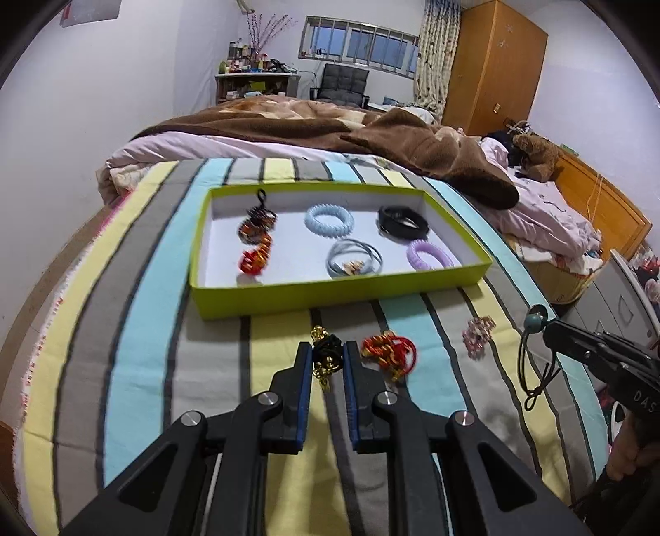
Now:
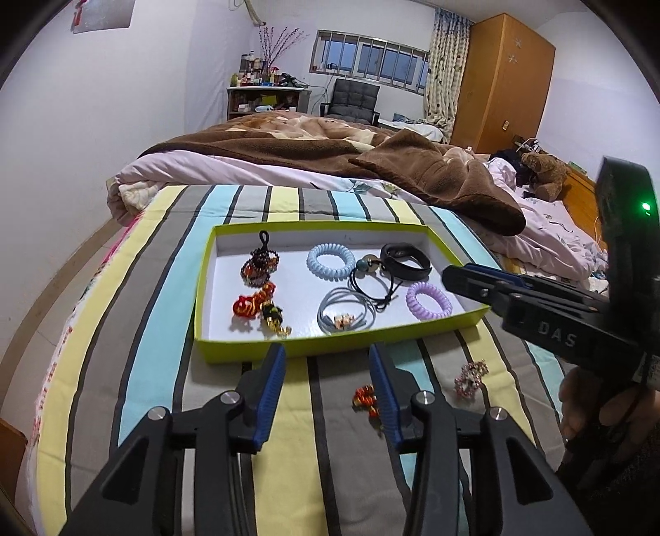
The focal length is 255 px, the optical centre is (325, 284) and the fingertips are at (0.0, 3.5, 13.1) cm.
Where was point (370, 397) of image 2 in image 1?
[379, 348]
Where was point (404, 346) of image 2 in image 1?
[409, 299]
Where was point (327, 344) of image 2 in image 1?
[332, 290]
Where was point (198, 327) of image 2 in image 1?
[194, 279]
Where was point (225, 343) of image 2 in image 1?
[223, 289]
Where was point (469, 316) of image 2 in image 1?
[471, 272]
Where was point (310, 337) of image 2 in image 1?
[318, 281]
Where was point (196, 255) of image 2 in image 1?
[191, 217]
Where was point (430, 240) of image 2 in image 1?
[426, 203]
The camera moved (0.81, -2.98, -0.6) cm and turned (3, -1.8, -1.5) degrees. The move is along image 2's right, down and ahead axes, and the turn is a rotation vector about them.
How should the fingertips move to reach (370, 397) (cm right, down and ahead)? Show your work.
Same point in image 1: (379, 348)
Lens distortion: too large to triangulate
Estimated depth: about 17.1 cm
Right of the camera: about 3.3 cm
Down from the camera: about 8.3 cm
From the fingertips = (right, down, depth) - fingertips = (3.3, 8.3, 17.1) - (0.0, 3.5, 13.1) = (3.3, 4.8, 4.0) cm
Between the fingers? no
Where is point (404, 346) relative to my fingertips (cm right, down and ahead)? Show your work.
Same point in image 1: (409, 299)
Lens distortion: too large to triangulate
Estimated depth: about 21.7 cm
Right of the camera: about 7.0 cm
Down from the camera: about 5.7 cm
From the fingertips = (right, down, depth) - fingertips = (7.0, 5.7, 21.7) - (0.0, 3.5, 13.1) = (7.0, 2.2, 8.6) cm
Between the fingers? no
